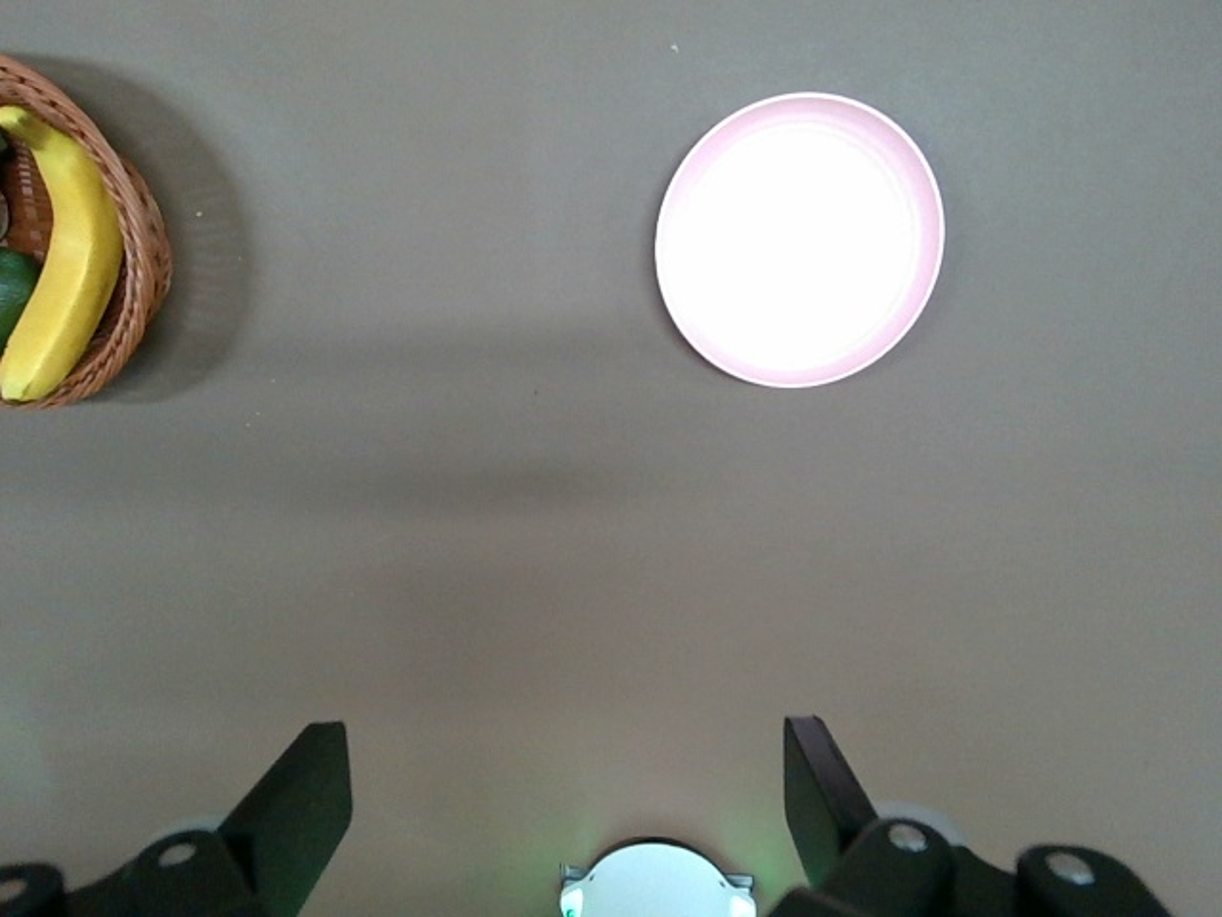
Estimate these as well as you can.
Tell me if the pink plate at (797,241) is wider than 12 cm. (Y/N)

Y

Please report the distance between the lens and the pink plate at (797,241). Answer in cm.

52.3 cm

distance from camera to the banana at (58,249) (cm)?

51.7 cm

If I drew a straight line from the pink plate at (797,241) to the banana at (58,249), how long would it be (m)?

0.523 m

